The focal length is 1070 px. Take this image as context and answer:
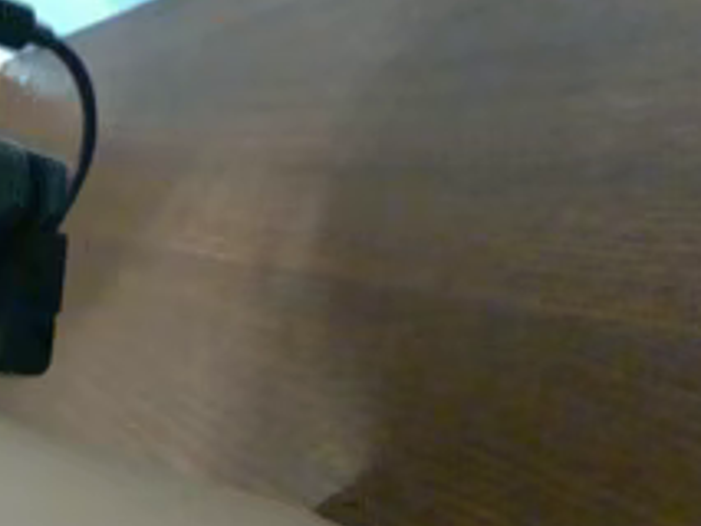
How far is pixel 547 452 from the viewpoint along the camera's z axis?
0.872 feet

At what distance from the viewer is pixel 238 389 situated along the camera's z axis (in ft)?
1.294

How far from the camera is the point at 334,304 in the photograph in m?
0.362

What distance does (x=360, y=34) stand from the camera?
1.345 feet

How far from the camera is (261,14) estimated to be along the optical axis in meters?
0.493

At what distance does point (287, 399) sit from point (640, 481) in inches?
5.75

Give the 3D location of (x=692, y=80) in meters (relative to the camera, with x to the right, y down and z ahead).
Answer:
(0.077, -0.042, 0.272)

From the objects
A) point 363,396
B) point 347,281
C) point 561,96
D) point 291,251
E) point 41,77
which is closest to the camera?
point 561,96

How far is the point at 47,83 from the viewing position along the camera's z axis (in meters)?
0.769

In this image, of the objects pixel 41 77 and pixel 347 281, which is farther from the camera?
pixel 41 77

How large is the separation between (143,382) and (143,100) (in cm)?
19.2

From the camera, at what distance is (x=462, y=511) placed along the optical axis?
0.282 meters

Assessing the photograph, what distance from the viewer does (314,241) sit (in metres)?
0.386

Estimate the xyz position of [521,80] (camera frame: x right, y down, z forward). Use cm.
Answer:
(4.6, -5.2, 32.2)

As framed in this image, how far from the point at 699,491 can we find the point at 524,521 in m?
0.045

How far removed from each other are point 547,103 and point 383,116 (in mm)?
79

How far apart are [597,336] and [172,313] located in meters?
0.237

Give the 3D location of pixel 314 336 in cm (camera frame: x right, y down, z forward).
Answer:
(-1.3, 2.5, 36.5)

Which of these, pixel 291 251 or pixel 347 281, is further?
pixel 291 251

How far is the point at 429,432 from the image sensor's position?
30.2 centimetres

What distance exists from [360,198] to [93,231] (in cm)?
25.4

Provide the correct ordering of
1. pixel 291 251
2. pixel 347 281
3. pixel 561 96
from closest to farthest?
pixel 561 96, pixel 347 281, pixel 291 251
